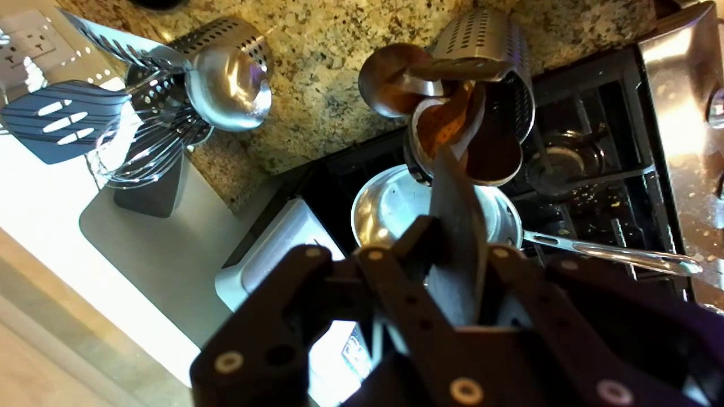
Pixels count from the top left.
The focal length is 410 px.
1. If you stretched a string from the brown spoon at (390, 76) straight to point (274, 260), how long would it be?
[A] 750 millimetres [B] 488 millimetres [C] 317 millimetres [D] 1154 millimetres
[C] 317 millimetres
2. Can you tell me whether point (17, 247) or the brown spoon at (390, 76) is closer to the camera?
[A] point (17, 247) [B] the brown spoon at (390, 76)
[A] point (17, 247)
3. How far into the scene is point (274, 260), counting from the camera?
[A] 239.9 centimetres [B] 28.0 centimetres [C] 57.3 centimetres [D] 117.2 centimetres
[C] 57.3 centimetres
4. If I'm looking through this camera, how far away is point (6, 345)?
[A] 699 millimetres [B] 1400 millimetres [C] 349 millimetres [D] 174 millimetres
[D] 174 millimetres
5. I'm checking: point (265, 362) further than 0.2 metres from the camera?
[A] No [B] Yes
[A] No
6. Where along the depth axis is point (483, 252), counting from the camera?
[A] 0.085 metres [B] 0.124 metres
[B] 0.124 metres
